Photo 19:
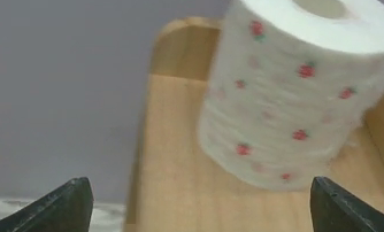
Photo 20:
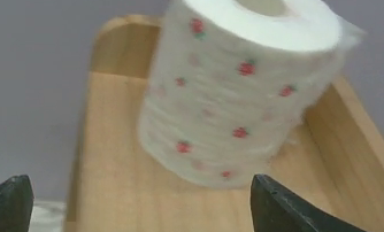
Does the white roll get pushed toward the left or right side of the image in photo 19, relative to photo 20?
right
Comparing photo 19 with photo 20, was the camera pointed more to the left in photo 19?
yes
